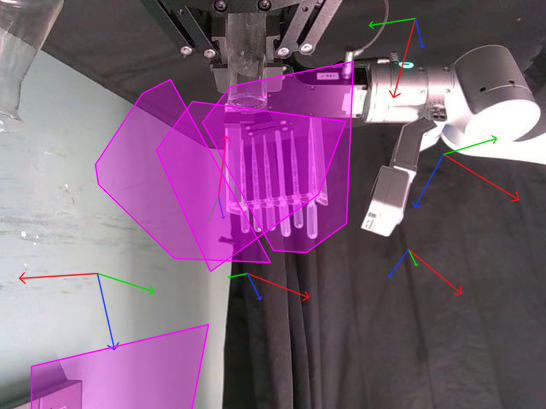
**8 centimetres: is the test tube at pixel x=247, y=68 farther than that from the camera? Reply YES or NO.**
YES

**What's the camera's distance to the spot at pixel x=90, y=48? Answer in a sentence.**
I'd say 41.6 centimetres.

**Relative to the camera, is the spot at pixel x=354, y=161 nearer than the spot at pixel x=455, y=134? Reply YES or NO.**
NO

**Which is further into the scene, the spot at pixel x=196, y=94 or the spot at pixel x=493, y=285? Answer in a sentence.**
The more distant is the spot at pixel x=493, y=285.

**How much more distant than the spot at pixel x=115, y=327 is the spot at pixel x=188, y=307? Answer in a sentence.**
The spot at pixel x=188, y=307 sits 28.4 centimetres further back.

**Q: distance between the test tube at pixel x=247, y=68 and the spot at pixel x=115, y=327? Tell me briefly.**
roughly 82.4 centimetres

